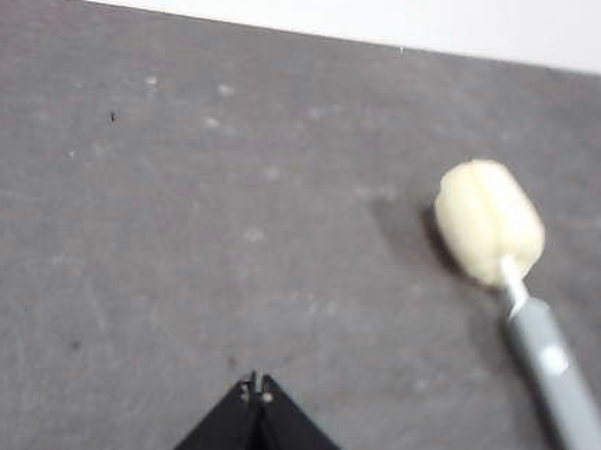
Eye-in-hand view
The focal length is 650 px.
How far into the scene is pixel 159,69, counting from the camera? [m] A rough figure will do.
0.58 metres
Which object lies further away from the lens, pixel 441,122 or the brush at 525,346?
pixel 441,122
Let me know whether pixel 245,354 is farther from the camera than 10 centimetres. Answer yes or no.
yes
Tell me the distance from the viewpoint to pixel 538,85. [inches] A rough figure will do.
30 inches
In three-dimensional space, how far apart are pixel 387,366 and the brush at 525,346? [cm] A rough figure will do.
8 centimetres
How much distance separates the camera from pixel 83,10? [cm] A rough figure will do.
66 centimetres
